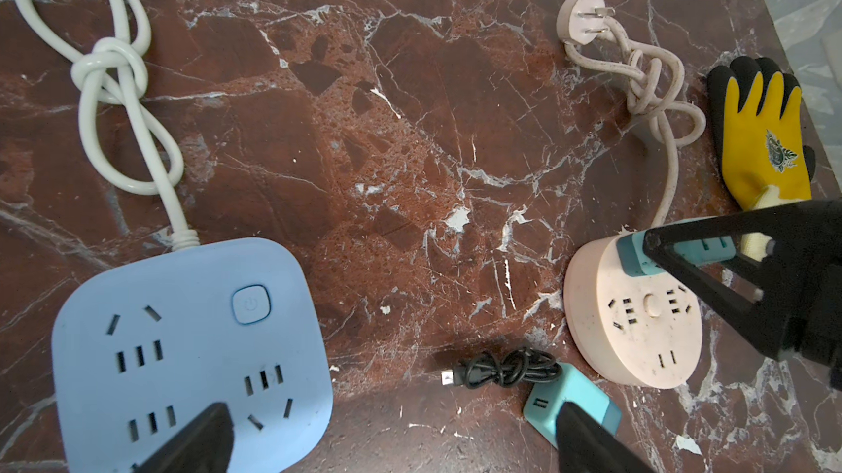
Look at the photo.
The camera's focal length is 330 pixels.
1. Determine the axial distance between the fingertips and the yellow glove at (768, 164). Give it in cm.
25.3
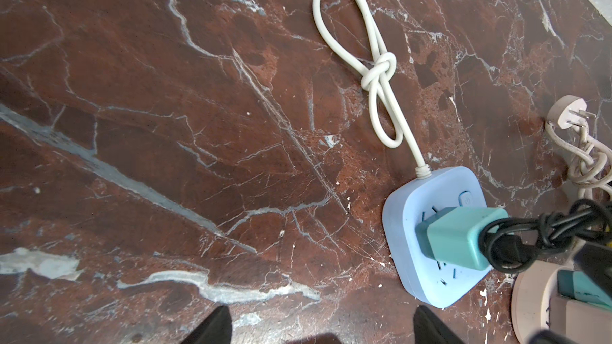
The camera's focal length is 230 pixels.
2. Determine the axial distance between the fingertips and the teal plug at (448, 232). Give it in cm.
5.9
